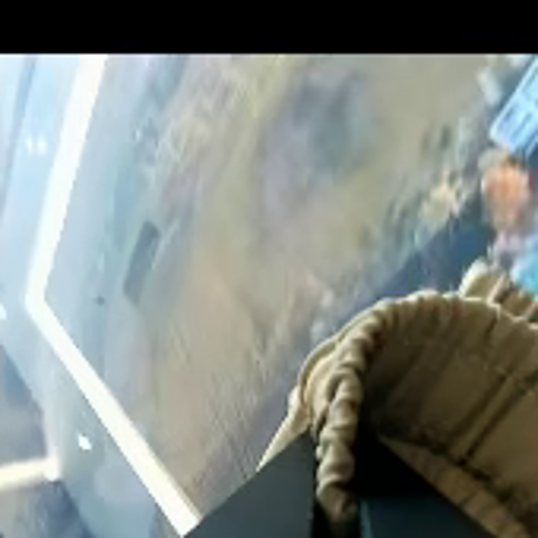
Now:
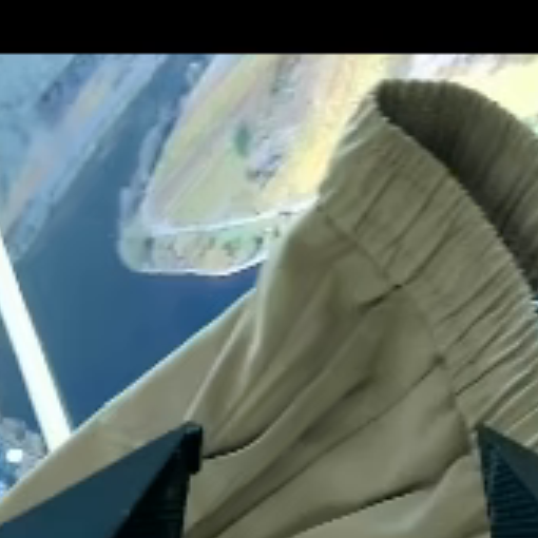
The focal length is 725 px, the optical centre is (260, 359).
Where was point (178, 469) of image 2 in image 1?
on the gripper
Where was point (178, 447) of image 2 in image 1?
on the gripper
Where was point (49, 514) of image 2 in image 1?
on the gripper
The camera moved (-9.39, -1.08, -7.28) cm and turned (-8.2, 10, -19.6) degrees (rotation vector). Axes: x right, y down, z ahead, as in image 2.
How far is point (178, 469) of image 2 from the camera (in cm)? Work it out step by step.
In image 1: it moves with the camera, so can't triangulate
Estimated depth ≈ 15.2 cm
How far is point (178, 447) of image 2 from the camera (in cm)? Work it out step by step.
In image 1: it moves with the camera, so can't triangulate
Estimated depth ≈ 15.1 cm
